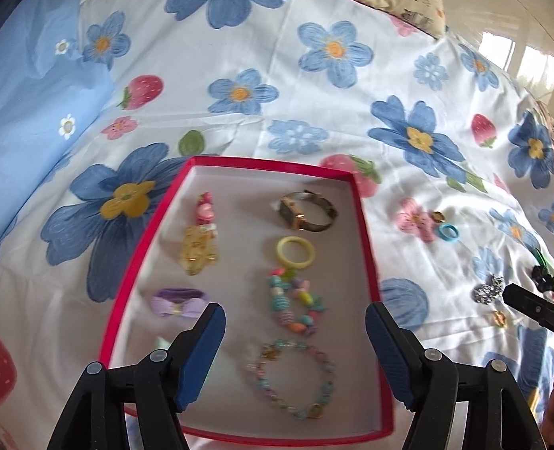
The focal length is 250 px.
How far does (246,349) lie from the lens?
0.565 feet

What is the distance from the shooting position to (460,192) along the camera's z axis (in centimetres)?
38.4

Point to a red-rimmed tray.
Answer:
[371,249]

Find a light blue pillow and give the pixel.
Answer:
(24, 101)

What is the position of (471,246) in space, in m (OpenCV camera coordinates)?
(0.302, 0.028, 0.293)

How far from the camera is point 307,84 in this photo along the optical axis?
473 millimetres

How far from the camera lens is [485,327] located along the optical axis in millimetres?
191

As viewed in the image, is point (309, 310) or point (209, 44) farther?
point (209, 44)

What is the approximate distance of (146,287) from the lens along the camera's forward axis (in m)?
0.198

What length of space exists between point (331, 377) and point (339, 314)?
5.7 cm

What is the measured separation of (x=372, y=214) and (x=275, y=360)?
0.789ft

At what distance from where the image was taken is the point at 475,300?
224mm

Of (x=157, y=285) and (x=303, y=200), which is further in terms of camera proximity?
(x=303, y=200)

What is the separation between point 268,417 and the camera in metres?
0.135

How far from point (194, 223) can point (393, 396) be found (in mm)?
246

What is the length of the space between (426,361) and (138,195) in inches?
13.21

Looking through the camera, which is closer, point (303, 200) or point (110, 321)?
point (110, 321)

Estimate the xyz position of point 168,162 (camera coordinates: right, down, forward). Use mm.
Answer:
(-170, -99, 349)

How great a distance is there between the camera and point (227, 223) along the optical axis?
26.1 cm
